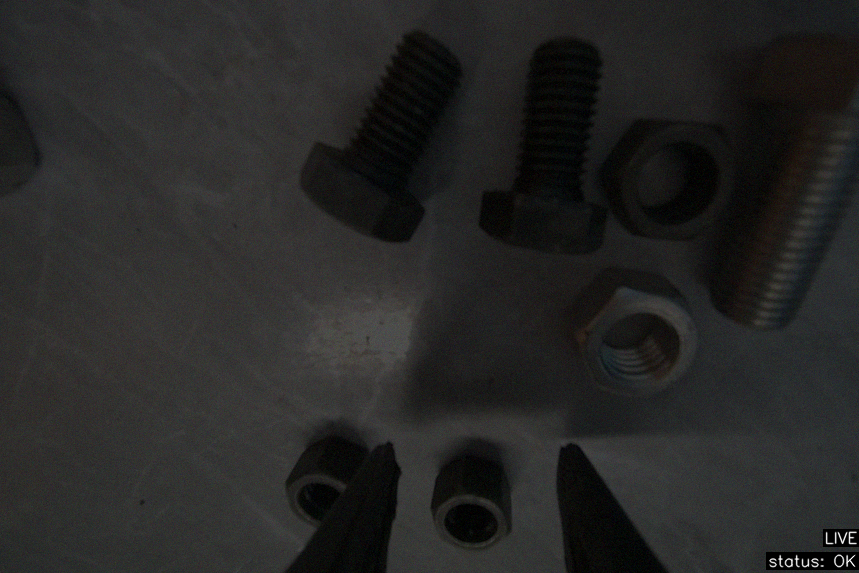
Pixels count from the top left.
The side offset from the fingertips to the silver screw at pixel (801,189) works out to 57 mm to the right.
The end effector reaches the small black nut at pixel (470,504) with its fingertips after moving 1 mm to the left, 23 mm down and 5 mm forward.
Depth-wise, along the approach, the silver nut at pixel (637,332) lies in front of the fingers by 10 mm.
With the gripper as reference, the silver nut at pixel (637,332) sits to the right.
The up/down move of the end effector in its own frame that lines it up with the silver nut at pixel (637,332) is 31 mm up.
